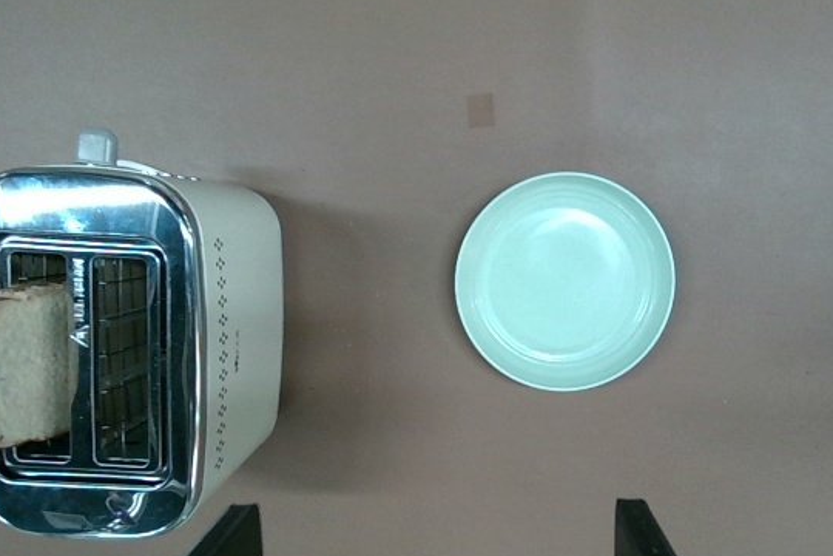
Using the toaster as the anchor, say whether the mint-green plate at (565, 260) is right or left of it in the image.
right

Is the toaster supposed to come closer to the camera or go farther from the camera to get to the mint-green plate at (565, 260)?
farther

Should the gripper move down or up in the image to stay away from the mint-green plate at (565, 260)?
down

